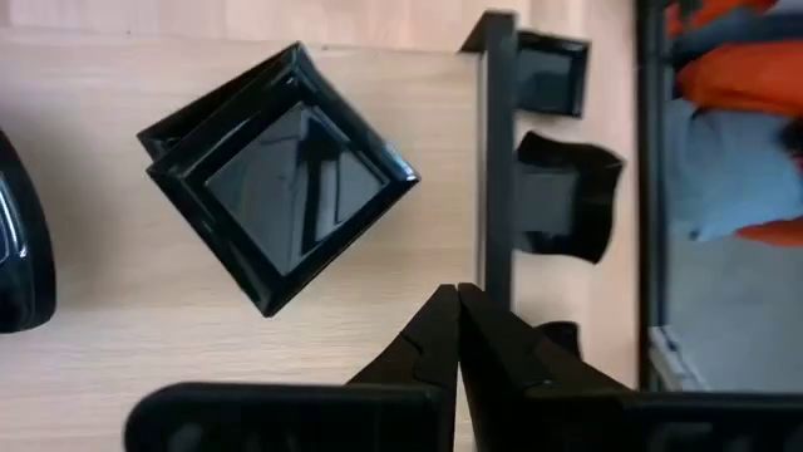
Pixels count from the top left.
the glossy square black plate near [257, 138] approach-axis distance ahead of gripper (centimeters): 5.1
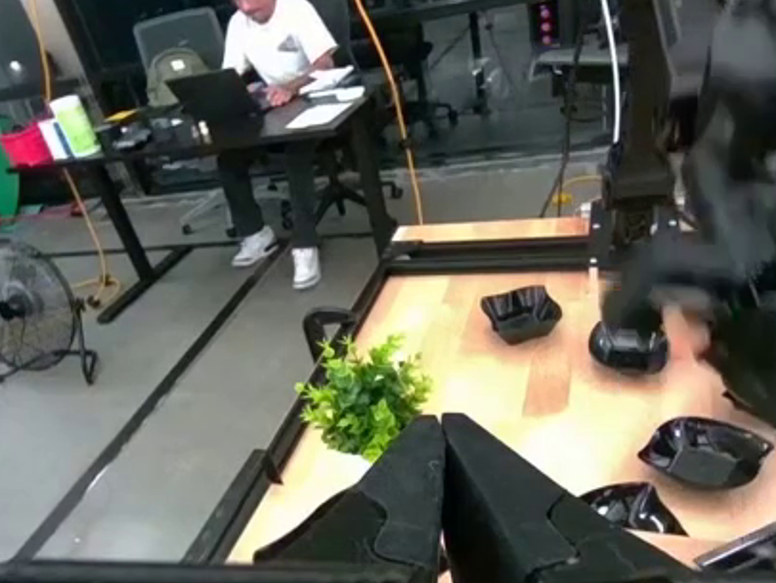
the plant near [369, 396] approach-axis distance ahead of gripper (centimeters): 40.0
